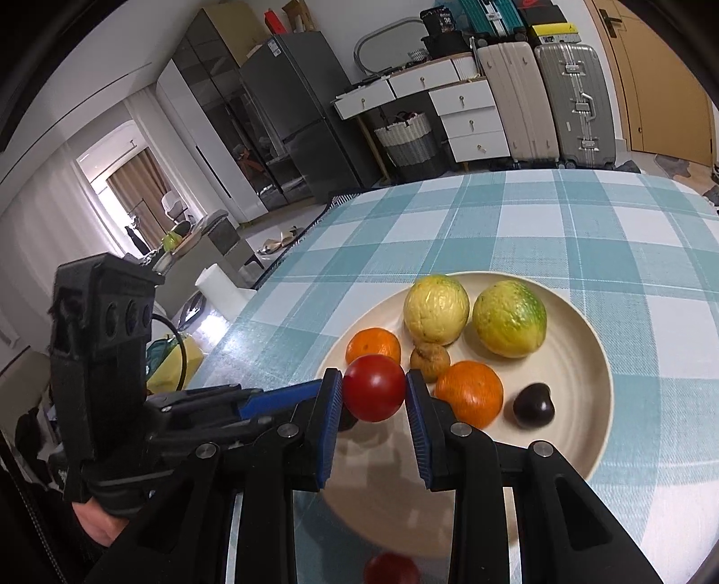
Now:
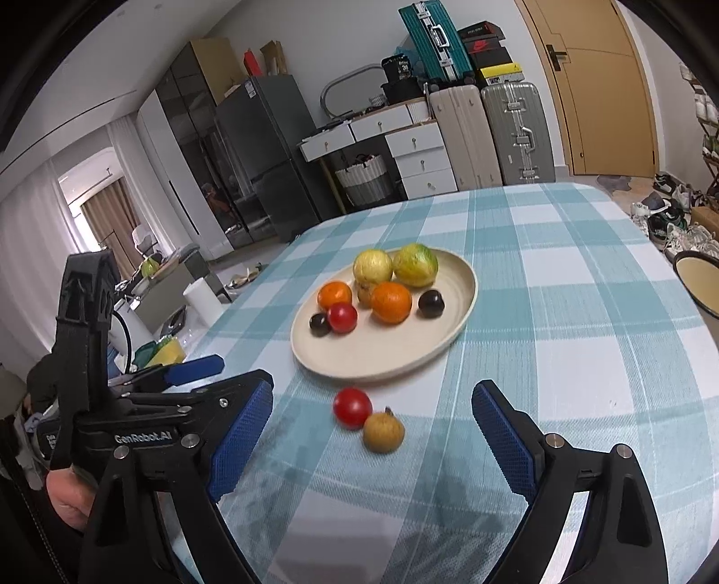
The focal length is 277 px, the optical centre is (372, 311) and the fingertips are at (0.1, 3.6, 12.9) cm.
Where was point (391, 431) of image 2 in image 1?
out of view
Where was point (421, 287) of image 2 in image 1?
[519, 359]
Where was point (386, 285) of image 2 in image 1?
[462, 367]
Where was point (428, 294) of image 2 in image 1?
[530, 394]
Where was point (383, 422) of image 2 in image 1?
out of view
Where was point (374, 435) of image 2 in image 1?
out of view
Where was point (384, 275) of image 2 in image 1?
[458, 328]
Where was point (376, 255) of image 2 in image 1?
[444, 293]
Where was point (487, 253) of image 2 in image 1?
[602, 291]
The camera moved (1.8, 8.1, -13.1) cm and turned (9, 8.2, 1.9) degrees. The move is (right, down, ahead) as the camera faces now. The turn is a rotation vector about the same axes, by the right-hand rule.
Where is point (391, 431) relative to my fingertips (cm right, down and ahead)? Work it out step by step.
In image 1: out of view, so can't triangulate
Estimated depth: about 16.8 cm
Right of the camera: about 1.2 cm
Down from the camera: about 7.9 cm
From the fingertips = (right, down, depth) - fingertips = (1.2, 7.9, 16.8) - (0.1, 3.6, 12.9) = (1.1, 4.3, 3.9) cm
Between the fingers? no
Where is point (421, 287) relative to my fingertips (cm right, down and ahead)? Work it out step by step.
In image 1: (519, 359)
Lens distortion: noticeable, but triangulation still works here
With the camera's turn undone = (519, 359) rotated by (-9, -8.2, -1.9) degrees = (478, 397)
Parallax in y = 397 - 287 = 110 px
Pixels from centre = 397 - 311 = 86 px
Depth = (focal length * move down - pixels from centre * move ahead) / parallax = (277 * 8.1 - 86 * (-13.1)) / 110 = (2243.7 - (-1126.6)) / 110 = 3370.3 / 110 = 30.6 cm
Right of the camera = (x - centre x) * depth / focal length = (421 - 372) * 30.6 / 277 = 5.4 cm
Down from the camera = (y - centre y) * depth / focal length = (287 - 311) * 30.6 / 277 = -2.7 cm
From the fingertips = (right, down, depth) - fingertips = (5.4, -2.7, 30.6) - (0.1, 3.6, 12.9) = (5.3, -6.3, 17.7) cm
Between the fingers? no
